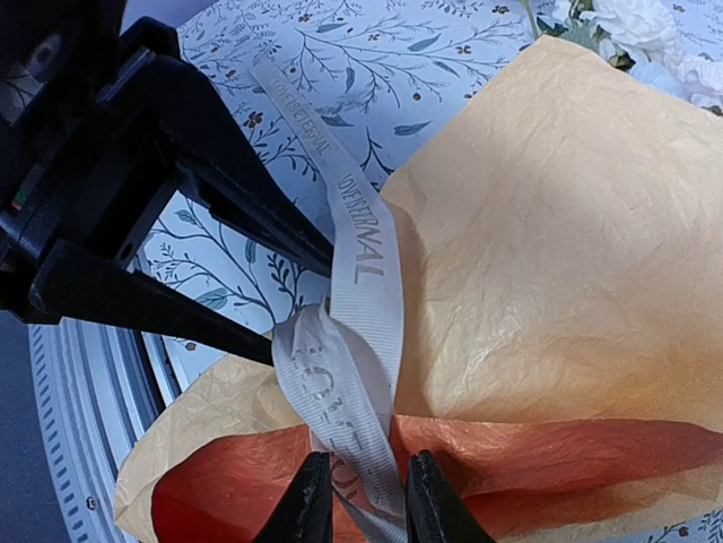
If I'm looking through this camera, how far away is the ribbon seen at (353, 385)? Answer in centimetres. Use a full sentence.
Seen from the camera, the ribbon seen at (353, 385) lies at a depth of 10.0 centimetres.
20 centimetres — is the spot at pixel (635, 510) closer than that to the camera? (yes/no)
yes
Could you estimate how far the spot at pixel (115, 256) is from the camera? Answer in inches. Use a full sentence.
The depth of the spot at pixel (115, 256) is 4.7 inches.
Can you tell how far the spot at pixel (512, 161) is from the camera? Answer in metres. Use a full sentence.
The spot at pixel (512, 161) has a depth from the camera of 0.140 metres.
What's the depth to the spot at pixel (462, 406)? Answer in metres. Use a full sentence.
The depth of the spot at pixel (462, 406) is 0.109 metres.
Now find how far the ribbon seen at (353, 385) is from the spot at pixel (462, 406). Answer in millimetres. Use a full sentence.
The ribbon seen at (353, 385) lies at a distance from the spot at pixel (462, 406) of about 36 millimetres.
